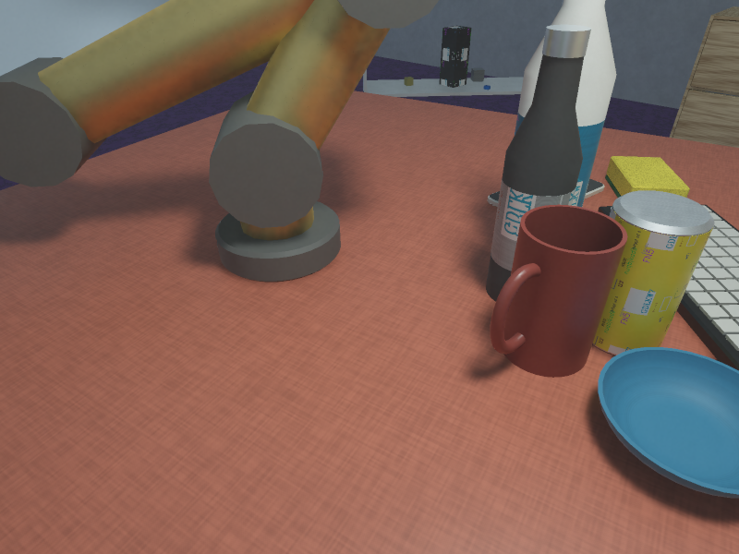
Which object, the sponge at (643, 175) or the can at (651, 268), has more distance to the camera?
The sponge
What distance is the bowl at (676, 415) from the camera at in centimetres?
About 34.6cm
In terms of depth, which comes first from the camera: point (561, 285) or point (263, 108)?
Point (561, 285)
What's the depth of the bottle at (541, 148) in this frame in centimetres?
About 37.2cm
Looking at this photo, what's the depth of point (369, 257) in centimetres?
About 53.1cm
